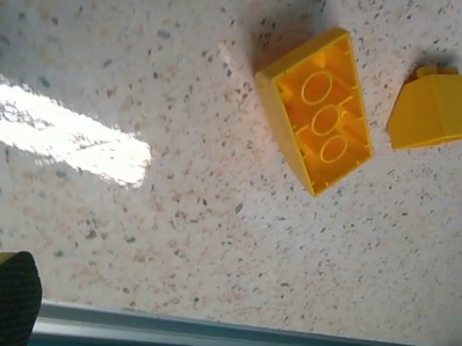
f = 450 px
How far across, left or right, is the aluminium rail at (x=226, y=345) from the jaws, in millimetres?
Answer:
16 millimeters left
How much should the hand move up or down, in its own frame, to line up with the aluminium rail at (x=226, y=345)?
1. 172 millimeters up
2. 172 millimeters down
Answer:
2
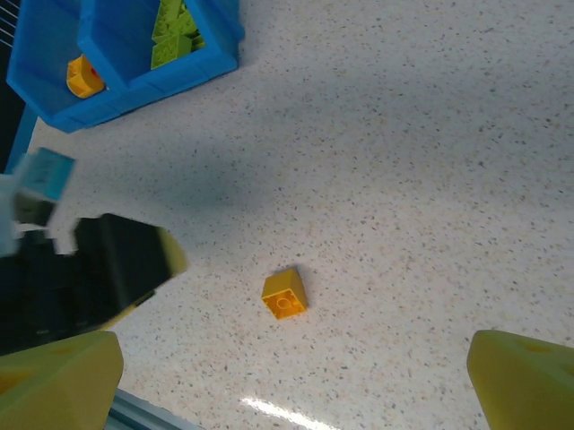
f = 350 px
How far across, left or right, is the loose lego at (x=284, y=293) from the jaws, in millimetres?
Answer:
6 millimeters left
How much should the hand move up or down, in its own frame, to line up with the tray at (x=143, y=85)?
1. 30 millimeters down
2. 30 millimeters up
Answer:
2
